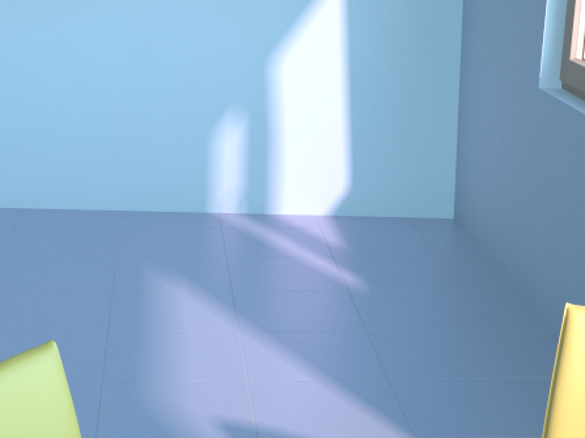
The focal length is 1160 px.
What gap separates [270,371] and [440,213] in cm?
173

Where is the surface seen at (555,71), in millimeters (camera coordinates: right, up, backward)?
(847, 476, -3698)

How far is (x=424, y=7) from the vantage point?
15.2ft

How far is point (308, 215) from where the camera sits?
15.5 feet

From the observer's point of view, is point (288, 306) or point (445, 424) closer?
point (445, 424)

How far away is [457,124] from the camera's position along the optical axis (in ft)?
15.5

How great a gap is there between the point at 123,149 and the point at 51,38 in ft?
1.69

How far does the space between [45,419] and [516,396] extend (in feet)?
6.06

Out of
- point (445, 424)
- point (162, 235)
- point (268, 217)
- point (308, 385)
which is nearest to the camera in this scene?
point (445, 424)

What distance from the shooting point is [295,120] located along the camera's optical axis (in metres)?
4.64

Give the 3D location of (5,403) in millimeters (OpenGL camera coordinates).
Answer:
(-367, -236, -1512)

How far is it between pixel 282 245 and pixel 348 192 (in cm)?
51

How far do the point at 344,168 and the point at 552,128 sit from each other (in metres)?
1.27

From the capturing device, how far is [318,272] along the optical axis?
4.06 m

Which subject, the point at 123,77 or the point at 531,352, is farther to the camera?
the point at 123,77

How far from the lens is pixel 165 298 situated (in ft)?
12.3

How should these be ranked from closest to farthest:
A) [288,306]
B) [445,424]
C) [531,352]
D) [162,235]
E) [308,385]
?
1. [445,424]
2. [308,385]
3. [531,352]
4. [288,306]
5. [162,235]

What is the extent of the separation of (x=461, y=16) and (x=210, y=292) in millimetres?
1644

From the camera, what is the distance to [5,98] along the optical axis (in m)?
4.54

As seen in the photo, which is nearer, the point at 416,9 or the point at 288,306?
the point at 288,306

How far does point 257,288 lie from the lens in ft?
12.7

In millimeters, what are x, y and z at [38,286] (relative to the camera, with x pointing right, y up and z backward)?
(-825, -220, -3814)

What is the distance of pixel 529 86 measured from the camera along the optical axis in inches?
150
